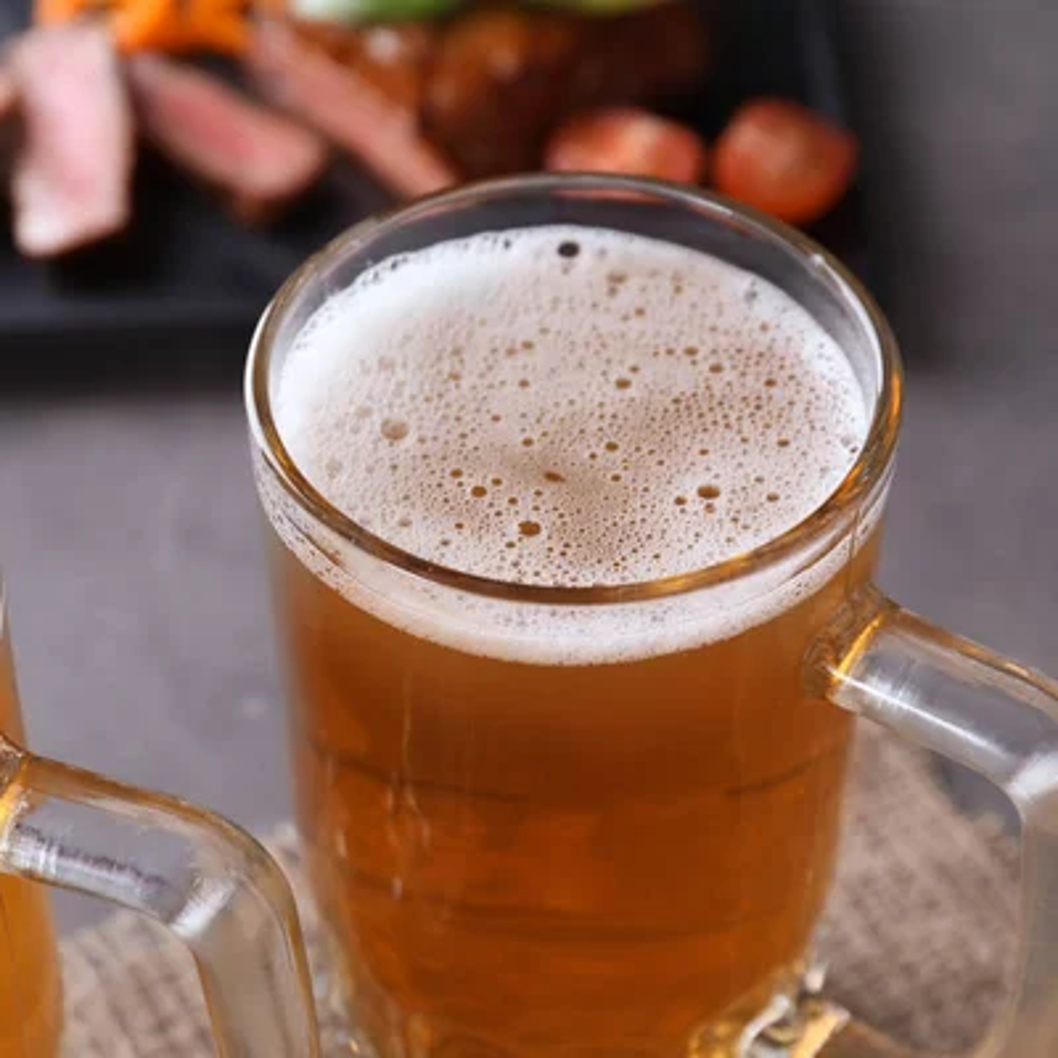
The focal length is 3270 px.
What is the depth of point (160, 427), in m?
0.679
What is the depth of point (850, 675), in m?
0.470
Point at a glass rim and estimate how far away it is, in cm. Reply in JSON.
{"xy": [583, 186], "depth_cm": 50.8}
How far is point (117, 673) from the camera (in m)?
0.629
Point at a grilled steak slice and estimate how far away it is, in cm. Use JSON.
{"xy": [70, 141], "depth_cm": 73.0}
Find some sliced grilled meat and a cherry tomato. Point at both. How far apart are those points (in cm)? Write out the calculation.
Sliced grilled meat: at (226, 138), depth: about 72.4 cm
Cherry tomato: at (628, 146), depth: about 71.8 cm
Offset in the image plane: about 8.8 cm
Depth offset = 72.4 - 71.8 = 0.6 cm
Total distance = sqrt(offset in the image plane^2 + depth offset^2) = sqrt(8.8^2 + 0.6^2) = 8.8 cm
